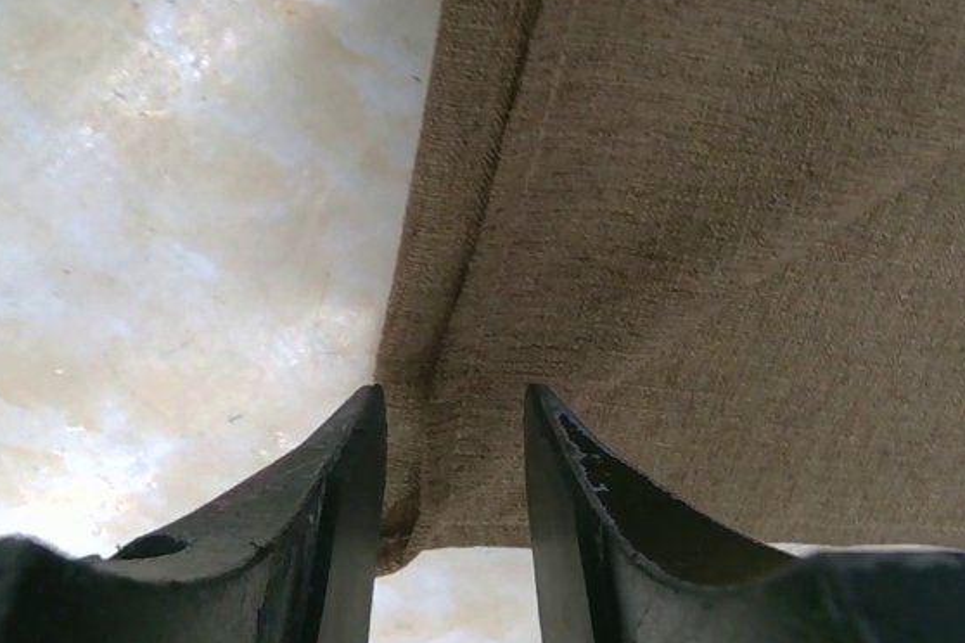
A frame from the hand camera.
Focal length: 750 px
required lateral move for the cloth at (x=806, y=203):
Right.
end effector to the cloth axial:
4 cm.
